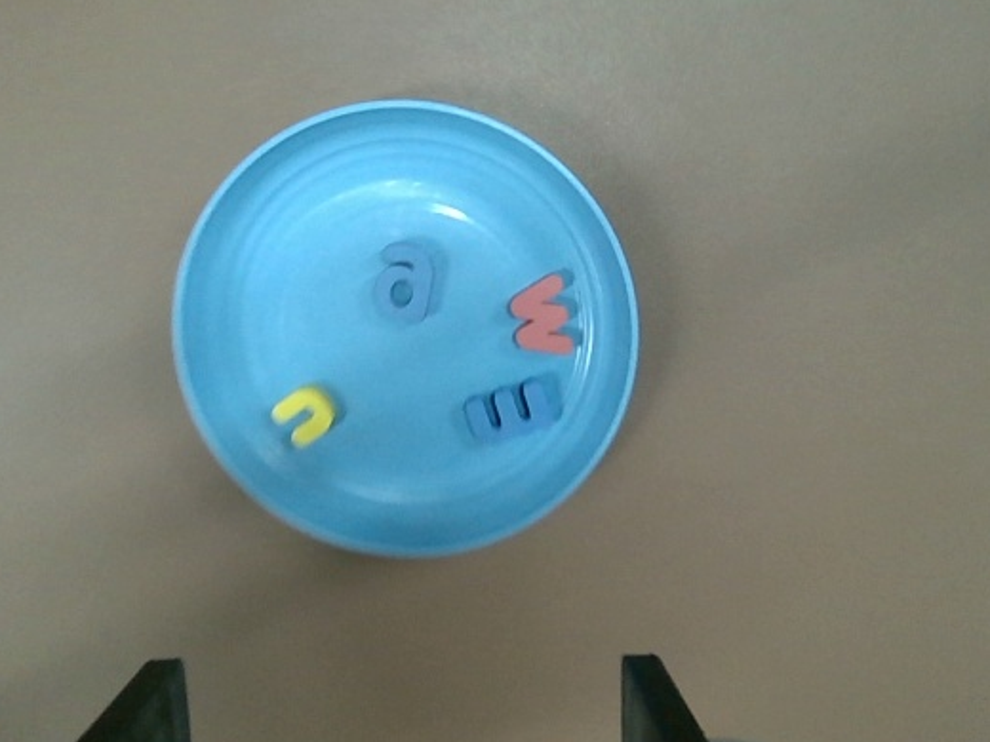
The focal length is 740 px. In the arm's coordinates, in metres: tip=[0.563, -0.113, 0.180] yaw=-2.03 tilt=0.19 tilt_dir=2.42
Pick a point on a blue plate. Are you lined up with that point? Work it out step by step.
Blue plate: at (406, 410)
Going straight down, the gripper lands at: (447, 408)
Error right in the picture ≈ -0.019 m
Error up in the picture ≈ 0.000 m
Picture right, in the arm's axes = (cos(yaw), sin(yaw)) = (cos(-2.03), sin(-2.03)) = (-0.443, -0.896)
Picture up, in the arm's axes = (-sin(yaw), cos(yaw)) = (0.896, -0.443)
Move = error right × picture right + error up × picture up = -0.019 × (-0.443, -0.896) + 0.000 × (0.896, -0.443) = (0.008, 0.017) m
Goal = tip + move = (0.563, -0.113) + (0.008, 0.017) = (0.571, -0.096) m
Length of the move = √(0.008² + 0.017²) = 0.019 m
Lined up (within 0.02 m)? 0.019 < 0.02, so yes
